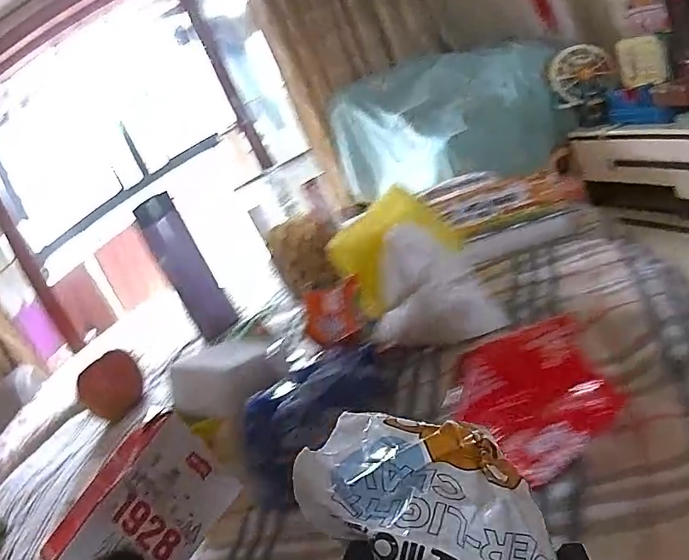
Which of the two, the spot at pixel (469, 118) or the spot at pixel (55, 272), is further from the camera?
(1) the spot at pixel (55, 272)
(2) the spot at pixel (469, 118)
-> (1) the spot at pixel (55, 272)
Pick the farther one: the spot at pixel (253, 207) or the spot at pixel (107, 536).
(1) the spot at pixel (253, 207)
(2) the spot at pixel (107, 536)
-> (1) the spot at pixel (253, 207)
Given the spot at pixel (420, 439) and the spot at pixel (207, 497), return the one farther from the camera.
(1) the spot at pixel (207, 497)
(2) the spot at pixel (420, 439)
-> (1) the spot at pixel (207, 497)
